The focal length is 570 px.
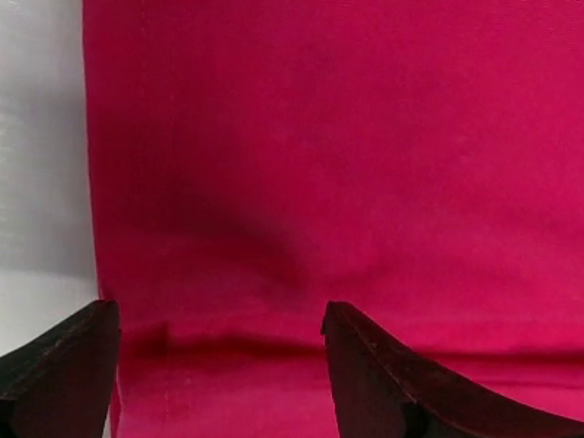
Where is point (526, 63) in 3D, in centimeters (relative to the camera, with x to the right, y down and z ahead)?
(5.8, -3.9, 15.0)

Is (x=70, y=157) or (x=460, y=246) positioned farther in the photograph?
(x=460, y=246)

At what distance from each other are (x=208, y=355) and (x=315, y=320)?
0.035m

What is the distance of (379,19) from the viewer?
13.4cm

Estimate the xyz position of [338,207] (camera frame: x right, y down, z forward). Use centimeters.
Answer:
(1.2, -0.3, 15.8)

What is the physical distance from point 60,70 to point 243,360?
0.322 feet

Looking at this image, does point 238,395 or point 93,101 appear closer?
point 93,101

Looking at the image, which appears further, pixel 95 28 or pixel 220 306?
pixel 220 306

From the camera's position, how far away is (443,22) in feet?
0.456

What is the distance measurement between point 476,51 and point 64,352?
117 mm

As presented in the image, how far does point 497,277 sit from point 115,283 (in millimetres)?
118

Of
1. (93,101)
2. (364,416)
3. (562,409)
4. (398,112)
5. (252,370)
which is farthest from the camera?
(562,409)

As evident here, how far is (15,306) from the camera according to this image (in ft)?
0.500

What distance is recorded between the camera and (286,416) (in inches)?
7.37

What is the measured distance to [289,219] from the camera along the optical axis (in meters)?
0.156

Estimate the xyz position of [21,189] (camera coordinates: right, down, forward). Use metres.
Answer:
(-0.067, -0.007, 0.136)

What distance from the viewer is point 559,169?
170 millimetres

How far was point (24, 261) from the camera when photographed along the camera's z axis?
5.74 inches

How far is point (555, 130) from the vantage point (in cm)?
16.2

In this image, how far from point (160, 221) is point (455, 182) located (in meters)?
0.082

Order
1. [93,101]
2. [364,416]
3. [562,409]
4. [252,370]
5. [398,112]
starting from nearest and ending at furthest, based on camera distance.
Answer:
[364,416]
[93,101]
[398,112]
[252,370]
[562,409]

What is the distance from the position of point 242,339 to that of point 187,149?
6.7cm

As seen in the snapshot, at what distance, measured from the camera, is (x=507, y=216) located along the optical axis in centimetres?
17.4
